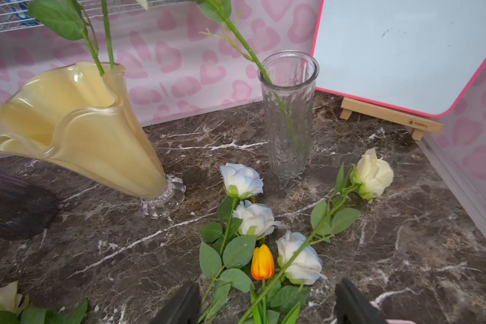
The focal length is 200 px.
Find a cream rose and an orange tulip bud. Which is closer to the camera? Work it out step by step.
Cream rose: at (372, 174), depth ~ 32.6 cm
Orange tulip bud: at (262, 261), depth ~ 28.9 cm
Depths: 28.9 < 32.6
Closer: orange tulip bud
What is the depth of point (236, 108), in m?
0.530
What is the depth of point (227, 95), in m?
0.553
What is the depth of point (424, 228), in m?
0.332
